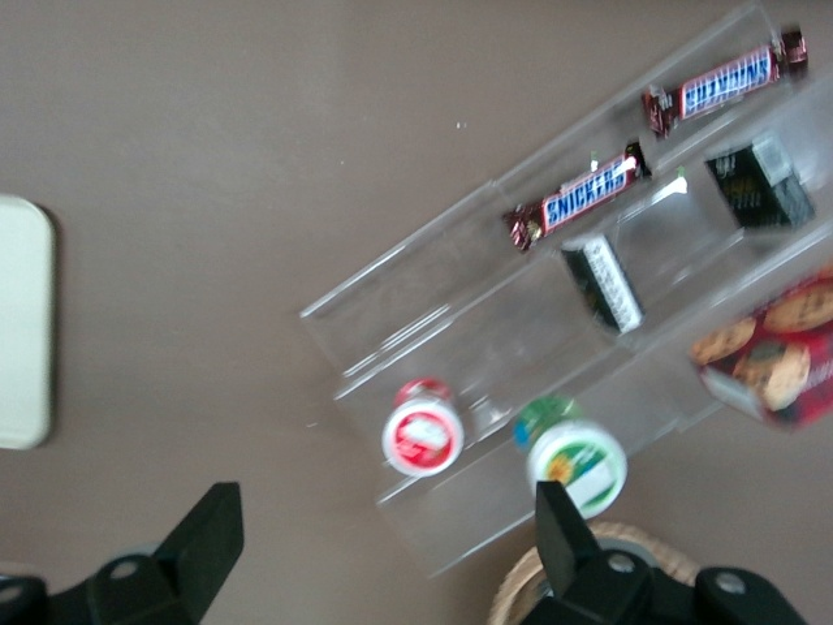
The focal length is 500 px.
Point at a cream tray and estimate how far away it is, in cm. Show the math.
Position in the image: (24, 319)
Opposite edges: (29, 201), (29, 448)
Size in the image = 448 - 201 = 247 px
Physical size ≈ 26.5 cm
Distance from the camera = focal length × physical size / size in the image = 500 × 26.5 / 247 = 53.6 cm
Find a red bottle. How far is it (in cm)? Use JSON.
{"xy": [423, 430], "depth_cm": 36.0}
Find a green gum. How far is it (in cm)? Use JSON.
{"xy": [577, 465], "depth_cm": 30.0}
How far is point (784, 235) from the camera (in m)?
0.377
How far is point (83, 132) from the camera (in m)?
0.507
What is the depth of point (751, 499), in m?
0.543
